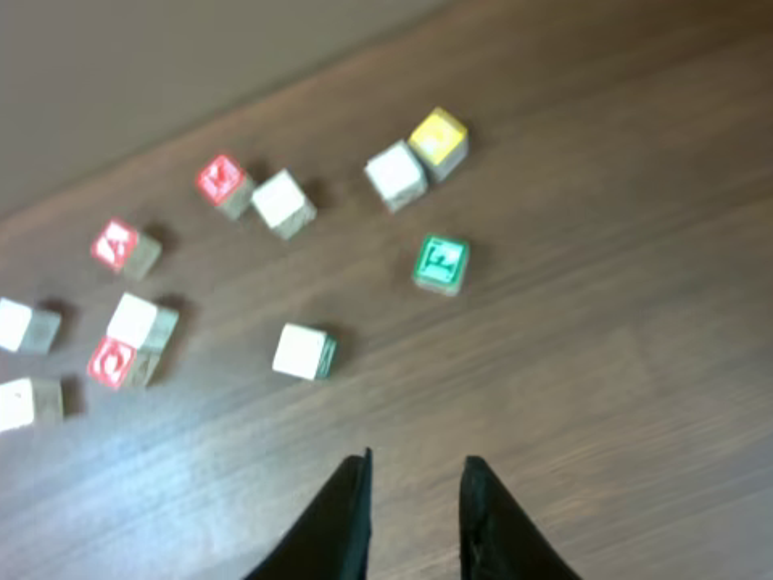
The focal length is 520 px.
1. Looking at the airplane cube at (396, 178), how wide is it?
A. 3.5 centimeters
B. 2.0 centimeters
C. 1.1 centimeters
A
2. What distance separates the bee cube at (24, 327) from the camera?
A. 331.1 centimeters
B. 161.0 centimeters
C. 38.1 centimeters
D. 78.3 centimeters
C
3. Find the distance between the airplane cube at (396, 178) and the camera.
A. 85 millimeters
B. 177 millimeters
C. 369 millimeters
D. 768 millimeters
C
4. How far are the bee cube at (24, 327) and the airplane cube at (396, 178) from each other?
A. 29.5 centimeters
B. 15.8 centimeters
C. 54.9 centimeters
A
